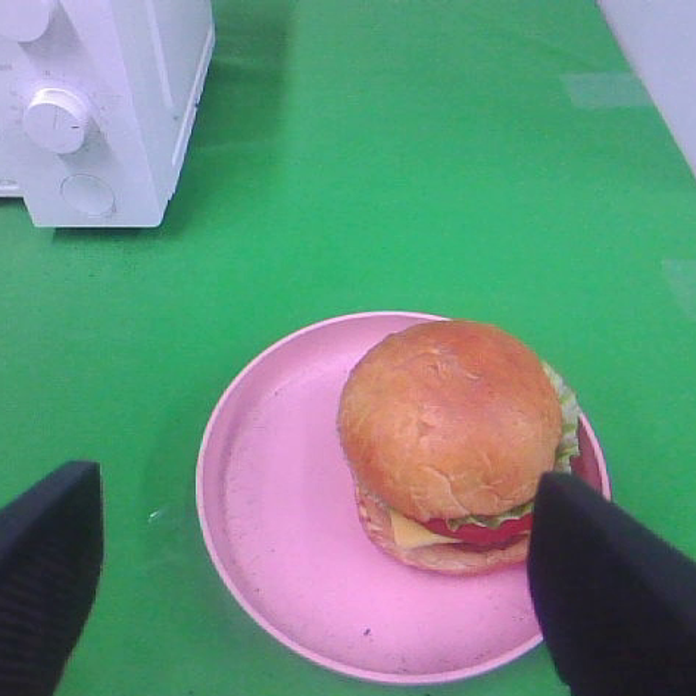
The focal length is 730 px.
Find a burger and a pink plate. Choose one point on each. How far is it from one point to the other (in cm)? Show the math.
Burger: at (452, 440), depth ≈ 30.7 cm
Pink plate: at (281, 530), depth ≈ 37.9 cm
Difference in the image plane ≈ 9.5 cm
Depth difference = 37.9 − 30.7 = 7.2 cm
Total distance = √(difference in the image plane² + depth difference²) = √(9.5² + 7.2²) = 11.9 cm
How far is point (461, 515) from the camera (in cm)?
31.6
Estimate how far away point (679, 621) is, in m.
0.086
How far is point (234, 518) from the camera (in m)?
0.383
